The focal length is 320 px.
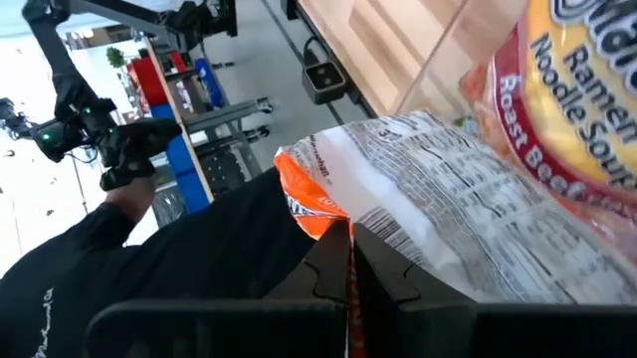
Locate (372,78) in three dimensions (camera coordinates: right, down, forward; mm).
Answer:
(62, -121, 378)

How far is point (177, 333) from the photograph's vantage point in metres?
0.035

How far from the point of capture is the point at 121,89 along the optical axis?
3.968 metres

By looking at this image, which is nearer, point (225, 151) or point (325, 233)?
point (325, 233)

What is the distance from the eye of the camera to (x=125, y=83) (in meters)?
3.715

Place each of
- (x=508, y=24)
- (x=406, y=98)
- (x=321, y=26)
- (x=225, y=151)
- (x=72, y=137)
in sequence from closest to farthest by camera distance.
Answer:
(x=508, y=24), (x=406, y=98), (x=321, y=26), (x=72, y=137), (x=225, y=151)

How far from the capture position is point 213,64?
13.005ft

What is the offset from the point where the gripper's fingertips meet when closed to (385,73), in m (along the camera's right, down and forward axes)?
(0.062, -0.137, 0.246)

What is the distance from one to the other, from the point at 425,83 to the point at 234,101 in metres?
3.890

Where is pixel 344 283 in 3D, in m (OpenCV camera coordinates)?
(0.005, 0.021, 0.065)

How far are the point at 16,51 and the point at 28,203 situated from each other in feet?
5.825

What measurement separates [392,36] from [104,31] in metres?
4.808

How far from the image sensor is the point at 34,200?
3.794 meters

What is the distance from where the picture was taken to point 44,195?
3.868 meters

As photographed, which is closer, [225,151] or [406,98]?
[406,98]

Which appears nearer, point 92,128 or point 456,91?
point 456,91

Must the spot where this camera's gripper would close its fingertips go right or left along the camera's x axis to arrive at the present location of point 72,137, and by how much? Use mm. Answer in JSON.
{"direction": "left", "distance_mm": 448}

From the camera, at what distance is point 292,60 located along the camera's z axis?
261.1 centimetres

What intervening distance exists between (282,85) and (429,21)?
9.411 ft

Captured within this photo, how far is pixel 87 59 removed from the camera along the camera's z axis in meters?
3.892

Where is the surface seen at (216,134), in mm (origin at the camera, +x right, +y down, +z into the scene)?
(-1154, -522, 3626)

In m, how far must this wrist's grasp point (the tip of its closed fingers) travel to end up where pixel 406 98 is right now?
0.266

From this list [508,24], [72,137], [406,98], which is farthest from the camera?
[72,137]

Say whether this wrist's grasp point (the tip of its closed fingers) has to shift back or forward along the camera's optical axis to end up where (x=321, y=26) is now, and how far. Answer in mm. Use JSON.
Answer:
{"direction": "forward", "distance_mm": 331}

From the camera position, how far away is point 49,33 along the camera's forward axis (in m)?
0.630

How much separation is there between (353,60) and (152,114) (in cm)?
330.8

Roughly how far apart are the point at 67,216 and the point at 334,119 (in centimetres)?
372.9
